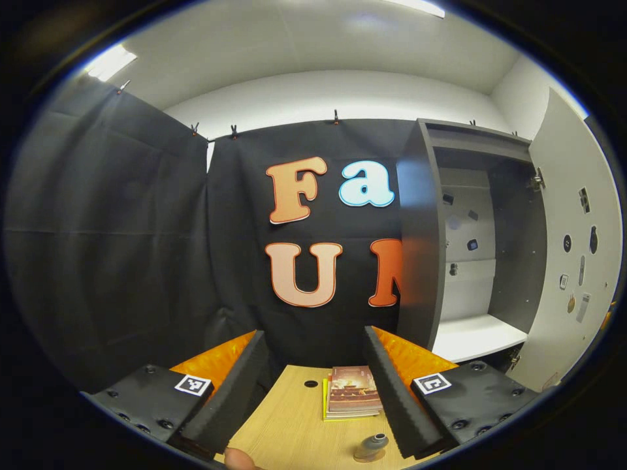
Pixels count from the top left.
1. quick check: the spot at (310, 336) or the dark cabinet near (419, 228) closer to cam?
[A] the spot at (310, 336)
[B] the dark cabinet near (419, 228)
[B] the dark cabinet near (419, 228)
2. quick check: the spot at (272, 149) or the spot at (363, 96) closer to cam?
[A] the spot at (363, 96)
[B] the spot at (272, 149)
[B] the spot at (272, 149)
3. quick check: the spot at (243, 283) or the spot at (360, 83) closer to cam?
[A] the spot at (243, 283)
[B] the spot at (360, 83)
[A] the spot at (243, 283)
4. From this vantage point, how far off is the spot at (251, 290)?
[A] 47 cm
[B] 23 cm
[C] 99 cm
[C] 99 cm
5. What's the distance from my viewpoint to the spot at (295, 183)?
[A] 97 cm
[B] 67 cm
[A] 97 cm
